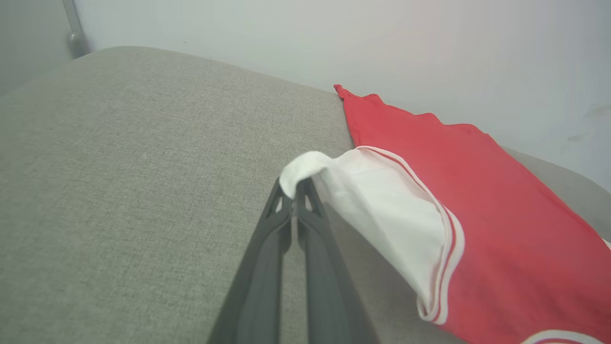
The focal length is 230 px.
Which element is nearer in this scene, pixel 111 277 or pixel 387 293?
pixel 111 277

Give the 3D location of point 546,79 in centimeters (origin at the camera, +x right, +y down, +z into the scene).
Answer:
(60.4, -20.9, 54.4)

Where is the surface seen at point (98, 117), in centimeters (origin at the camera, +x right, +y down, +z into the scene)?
(-20.8, -4.7, 22.9)

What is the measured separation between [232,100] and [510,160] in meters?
0.452

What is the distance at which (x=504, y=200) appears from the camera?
286mm

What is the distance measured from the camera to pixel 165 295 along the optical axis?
14.3cm

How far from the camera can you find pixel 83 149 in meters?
0.199

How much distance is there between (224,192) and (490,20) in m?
0.643

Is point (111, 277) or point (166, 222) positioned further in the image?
point (166, 222)

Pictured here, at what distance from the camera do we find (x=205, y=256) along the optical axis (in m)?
0.164

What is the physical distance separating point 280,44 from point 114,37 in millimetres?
445

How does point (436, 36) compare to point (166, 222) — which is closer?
point (166, 222)

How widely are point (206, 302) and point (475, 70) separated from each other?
70.3cm

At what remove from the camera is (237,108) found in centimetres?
29.6

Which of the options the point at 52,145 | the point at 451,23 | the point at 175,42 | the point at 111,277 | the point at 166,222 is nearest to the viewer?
the point at 111,277

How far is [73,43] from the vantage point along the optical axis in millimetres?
564

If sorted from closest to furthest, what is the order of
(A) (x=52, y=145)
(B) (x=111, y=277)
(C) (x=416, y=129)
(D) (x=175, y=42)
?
(B) (x=111, y=277), (A) (x=52, y=145), (C) (x=416, y=129), (D) (x=175, y=42)

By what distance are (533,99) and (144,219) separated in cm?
85.5

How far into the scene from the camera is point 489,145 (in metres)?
0.394

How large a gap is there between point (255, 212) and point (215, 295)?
66 mm

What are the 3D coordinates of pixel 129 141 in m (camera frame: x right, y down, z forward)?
(-0.165, -0.022, 0.217)

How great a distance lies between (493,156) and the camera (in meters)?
0.366

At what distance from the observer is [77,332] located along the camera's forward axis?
120 millimetres
